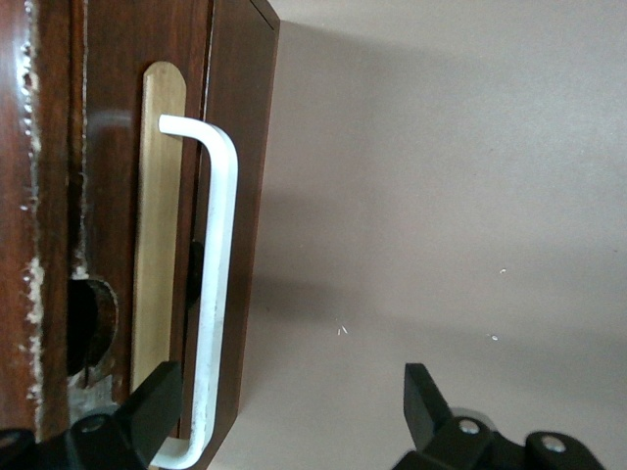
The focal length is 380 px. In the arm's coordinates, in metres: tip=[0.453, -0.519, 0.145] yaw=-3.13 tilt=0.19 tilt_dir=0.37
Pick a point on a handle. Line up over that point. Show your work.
Handle: pixel (177, 452)
Spot straight below the gripper: (337, 285)
Gap right in the image ~ -0.060 m
Gap up in the image ~ -0.043 m
Image right, in the arm's axes = (cos(yaw), sin(yaw)) = (cos(-3.13), sin(-3.13)) = (-1.000, -0.012)
Image up, in the arm's axes = (-sin(yaw), cos(yaw)) = (0.012, -1.000)
Move = gap right * image right + gap up * image up = -0.060 * (-1.000, -0.012) + (-0.043) * (0.012, -1.000) = (0.059, 0.044) m
Goal = tip + move = (0.453, -0.519) + (0.059, 0.044) = (0.512, -0.475) m
Distance to move = sqrt(0.059**2 + 0.044**2) = 0.074 m
Lined up before the move (within 0.02 m)? 0.074 >= 0.02, so no
